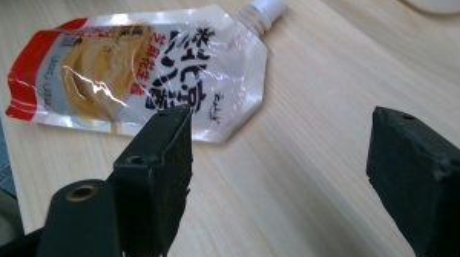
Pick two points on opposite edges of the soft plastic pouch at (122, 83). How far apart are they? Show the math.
Actual size: about 15.8 cm
Opposite edges: (11, 101), (265, 62)
Size in pixels = sqrt((265 - 11)^2 + (101 - 62)^2) = 257 px
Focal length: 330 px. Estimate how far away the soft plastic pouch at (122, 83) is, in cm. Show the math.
Distance = focal length * actual size / size in pixels = 330 * 15.8 / 257 = 20.3 cm
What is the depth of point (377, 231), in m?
0.137
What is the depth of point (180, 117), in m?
0.091
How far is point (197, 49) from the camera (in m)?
0.195
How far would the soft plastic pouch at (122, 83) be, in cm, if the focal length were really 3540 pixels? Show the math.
Distance = focal length * actual size / size in pixels = 3540 * 15.8 / 257 = 217.6 cm
